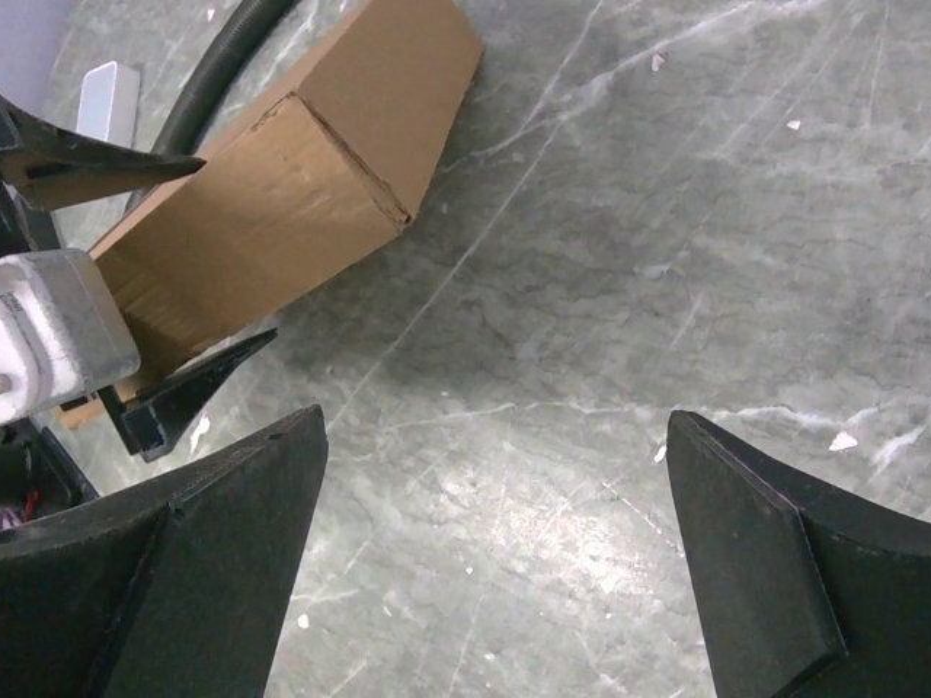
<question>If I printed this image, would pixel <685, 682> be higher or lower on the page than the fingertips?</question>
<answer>Lower</answer>
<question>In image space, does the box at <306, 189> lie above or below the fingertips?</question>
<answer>Above</answer>
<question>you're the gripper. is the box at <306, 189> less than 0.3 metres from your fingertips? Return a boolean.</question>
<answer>True</answer>
